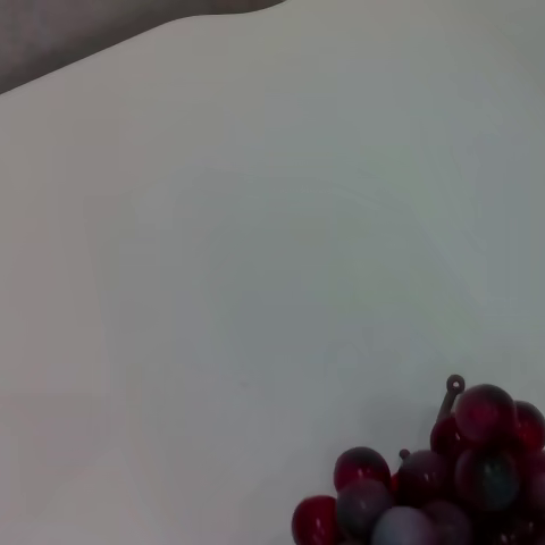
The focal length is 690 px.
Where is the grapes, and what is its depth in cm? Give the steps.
Location: (474, 483)
Edges: (454, 480), (520, 480)
Size in pixels = 520 - 454 = 66 px
True size ~ 1.7 cm
Distance from the camera = focal length * true size / size in pixels = 690 * 1.7 / 66 = 17.8 cm
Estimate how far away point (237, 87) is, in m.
0.339
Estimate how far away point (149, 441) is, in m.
0.263
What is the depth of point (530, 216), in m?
0.297
